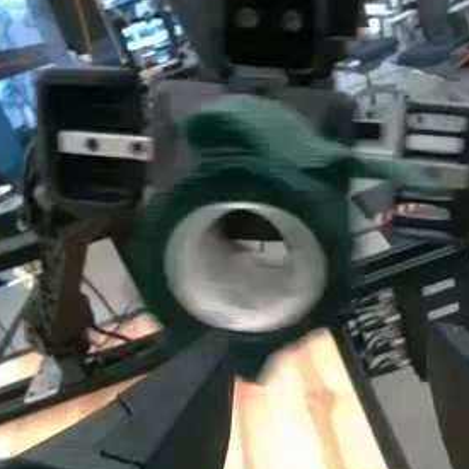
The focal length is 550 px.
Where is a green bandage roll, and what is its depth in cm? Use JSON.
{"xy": [270, 173], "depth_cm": 11.4}
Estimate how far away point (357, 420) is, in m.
0.594
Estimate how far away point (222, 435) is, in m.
0.090
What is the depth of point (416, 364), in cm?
85.1
